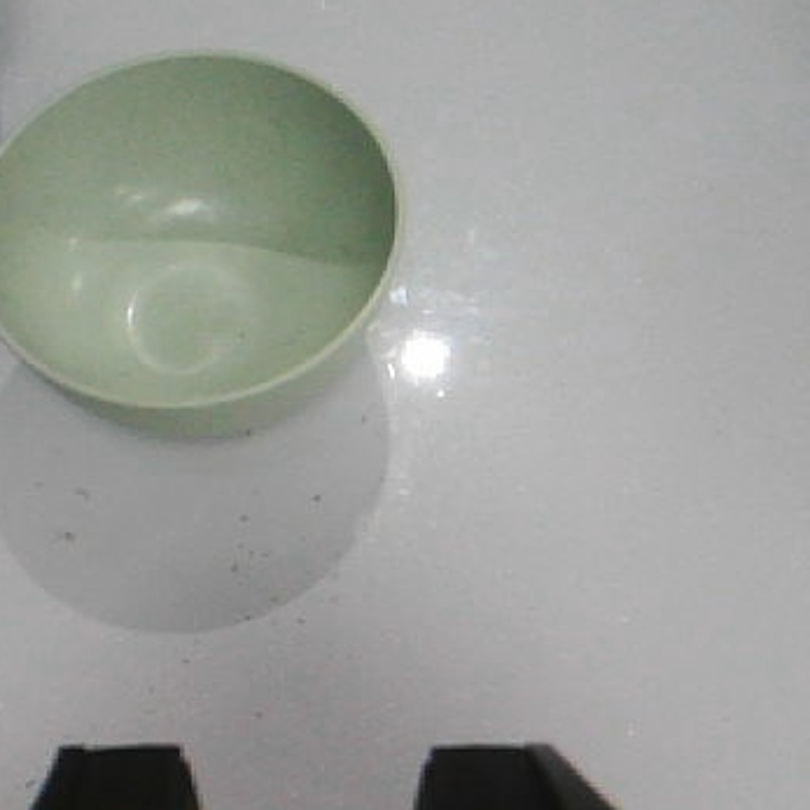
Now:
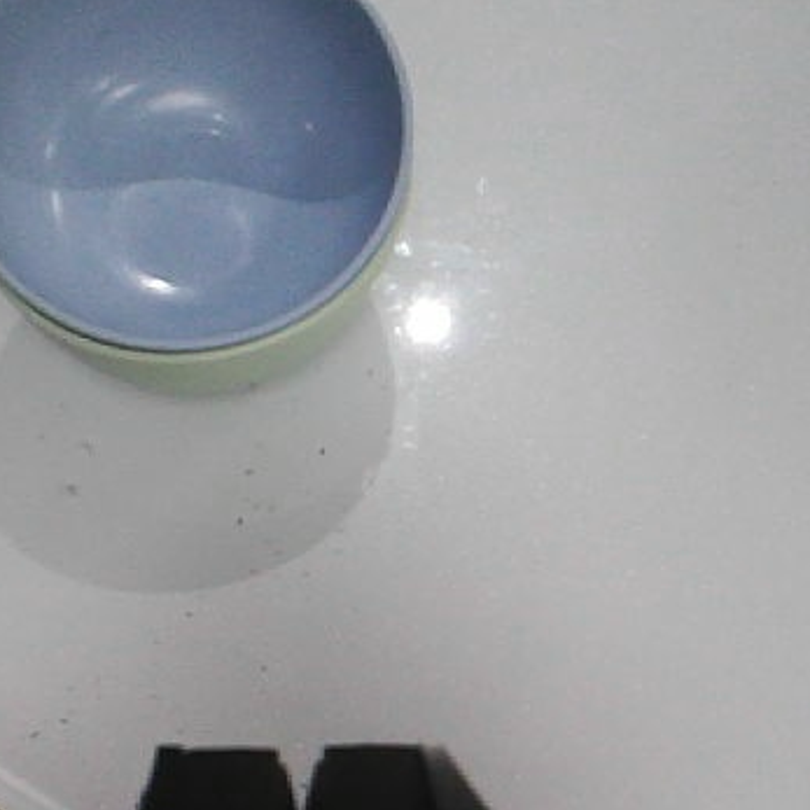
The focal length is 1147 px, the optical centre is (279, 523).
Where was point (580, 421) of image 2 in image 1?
[571, 468]
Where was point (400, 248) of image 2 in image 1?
[394, 296]
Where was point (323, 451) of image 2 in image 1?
[317, 498]
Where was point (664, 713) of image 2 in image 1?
[657, 759]
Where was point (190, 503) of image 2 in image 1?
[186, 549]
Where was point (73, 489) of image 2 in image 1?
[70, 535]
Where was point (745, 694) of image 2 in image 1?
[738, 740]
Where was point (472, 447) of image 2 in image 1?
[465, 493]
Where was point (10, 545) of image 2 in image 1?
[7, 591]
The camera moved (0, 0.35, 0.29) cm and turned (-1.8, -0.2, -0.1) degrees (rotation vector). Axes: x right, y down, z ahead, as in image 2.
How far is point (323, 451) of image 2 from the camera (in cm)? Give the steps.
In image 1: (317, 498)
Lens distortion: small
Without the rotation = (317, 498) rotated by (1.8, 0.2, 0.1) degrees = (321, 462)
Parallax in y = 462 − 451 = 11 px
Pixels from centre = 462 − 523 = -61 px
Depth = (focal length × move down − pixels from centre × move ahead) / parallax = (1147 × 0.35 − (-61) × 0.29) / 11 = (401.45 − (-17.69)) / 11 = 419.14 / 11 = 38.1 cm
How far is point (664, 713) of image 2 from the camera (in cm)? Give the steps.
In image 1: (657, 759)
Lens distortion: small
Without the rotation = (657, 759) rotated by (1.8, 0.2, 0.1) degrees = (659, 723)
Parallax in y = 723 − 713 = 10 px
Pixels from centre = 723 − 523 = 200 px
Depth = (focal length × move down − pixels from centre × move ahead) / parallax = (1147 × 0.35 − 200 × 0.29) / 10 = (401.45 − 58) / 10 = 343.45 / 10 = 34.3 cm
